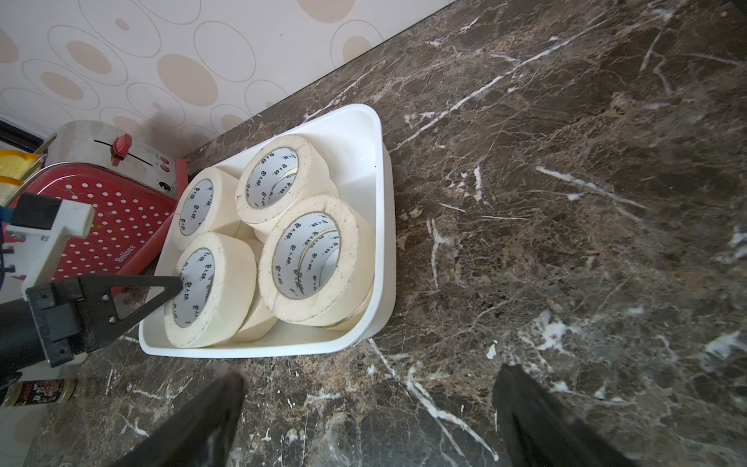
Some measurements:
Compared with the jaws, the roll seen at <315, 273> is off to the left.
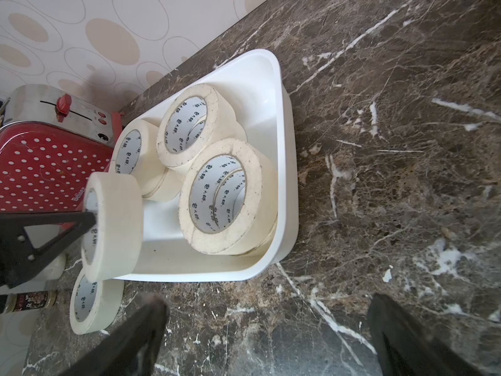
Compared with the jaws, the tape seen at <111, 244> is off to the left.
